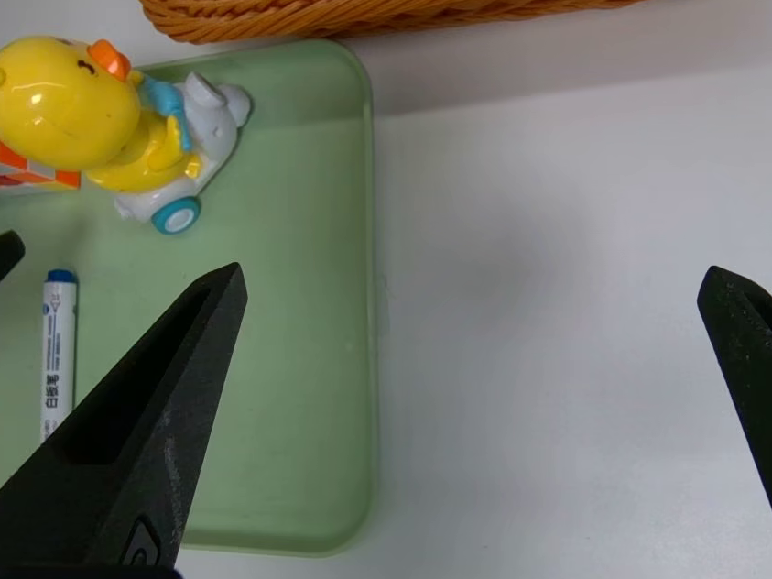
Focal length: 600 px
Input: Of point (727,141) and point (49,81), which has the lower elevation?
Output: point (727,141)
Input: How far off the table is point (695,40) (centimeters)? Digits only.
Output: 0.0
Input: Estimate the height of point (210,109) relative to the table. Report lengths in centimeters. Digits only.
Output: 3.9
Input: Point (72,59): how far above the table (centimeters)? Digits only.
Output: 10.9
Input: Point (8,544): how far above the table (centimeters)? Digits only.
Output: 23.5
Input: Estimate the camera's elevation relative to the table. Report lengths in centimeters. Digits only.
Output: 29.2
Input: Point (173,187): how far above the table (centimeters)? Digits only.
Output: 3.1
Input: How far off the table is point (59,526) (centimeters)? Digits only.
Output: 23.2
